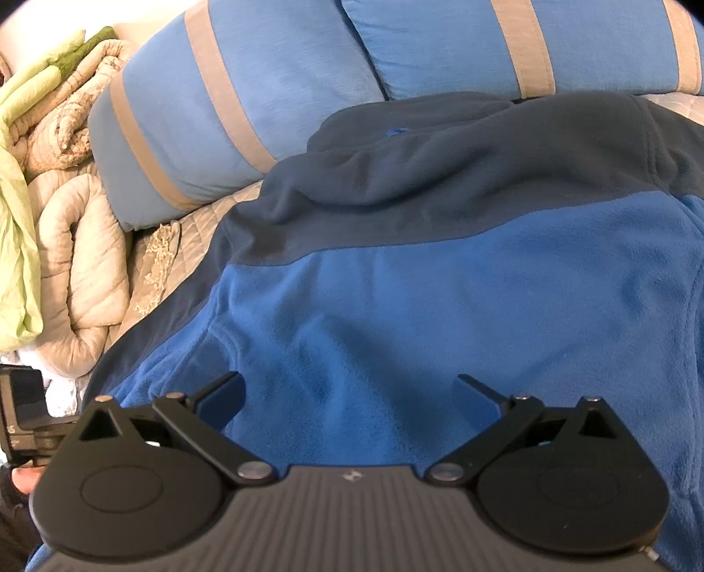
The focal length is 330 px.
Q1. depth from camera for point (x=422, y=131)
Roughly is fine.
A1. The camera is 0.25 metres from point (x=422, y=131).

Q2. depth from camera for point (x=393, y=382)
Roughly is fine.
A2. The camera is 0.19 metres from point (x=393, y=382).

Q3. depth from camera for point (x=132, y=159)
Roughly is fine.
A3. The camera is 0.44 metres from point (x=132, y=159).

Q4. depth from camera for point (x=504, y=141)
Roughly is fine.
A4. The camera is 0.19 metres from point (x=504, y=141).

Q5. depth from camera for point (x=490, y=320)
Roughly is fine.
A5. The camera is 0.18 metres from point (x=490, y=320).

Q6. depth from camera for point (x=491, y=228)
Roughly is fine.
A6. The camera is 0.21 metres from point (x=491, y=228).

